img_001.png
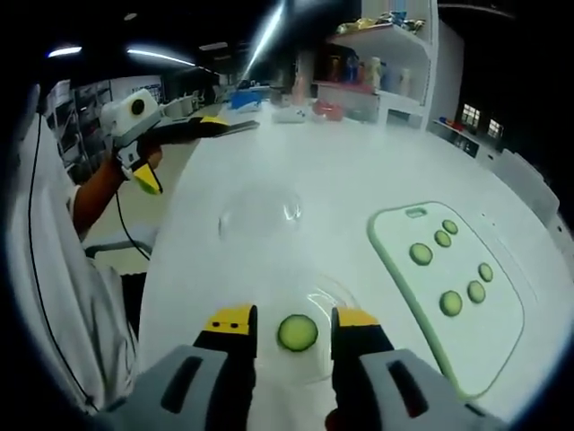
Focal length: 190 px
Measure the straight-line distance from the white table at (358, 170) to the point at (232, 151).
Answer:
approximately 11.5 inches
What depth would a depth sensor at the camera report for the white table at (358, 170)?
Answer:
approximately 13.8 inches
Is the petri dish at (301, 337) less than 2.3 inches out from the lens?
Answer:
no
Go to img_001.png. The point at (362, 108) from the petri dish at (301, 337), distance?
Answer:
approximately 37.5 inches
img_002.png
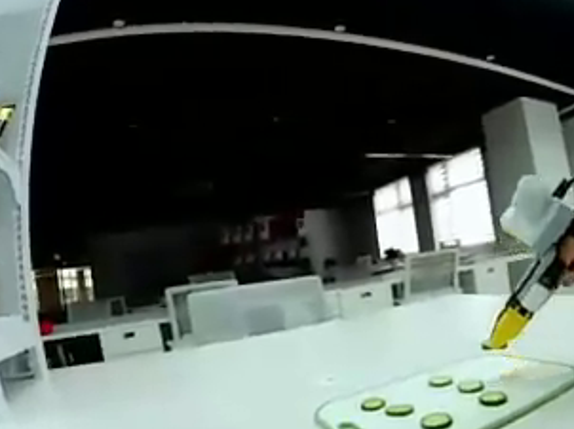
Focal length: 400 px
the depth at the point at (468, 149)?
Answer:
approximately 200.9 inches
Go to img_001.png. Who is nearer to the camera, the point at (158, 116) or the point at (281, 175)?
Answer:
the point at (158, 116)
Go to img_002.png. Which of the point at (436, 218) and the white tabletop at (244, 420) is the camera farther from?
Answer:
the point at (436, 218)
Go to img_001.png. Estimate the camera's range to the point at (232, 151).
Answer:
approximately 16.5 inches
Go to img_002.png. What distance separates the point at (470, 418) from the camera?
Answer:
approximately 12.6 inches
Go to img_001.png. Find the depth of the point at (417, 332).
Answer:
approximately 4.9 inches
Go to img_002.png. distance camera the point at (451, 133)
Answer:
approximately 200.2 inches
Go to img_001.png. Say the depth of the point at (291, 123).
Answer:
approximately 24.8 inches
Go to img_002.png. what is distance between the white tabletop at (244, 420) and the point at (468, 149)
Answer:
approximately 213.5 inches
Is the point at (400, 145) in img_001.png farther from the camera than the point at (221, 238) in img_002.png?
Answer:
no
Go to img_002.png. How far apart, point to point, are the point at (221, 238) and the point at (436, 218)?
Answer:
approximately 116.4 inches
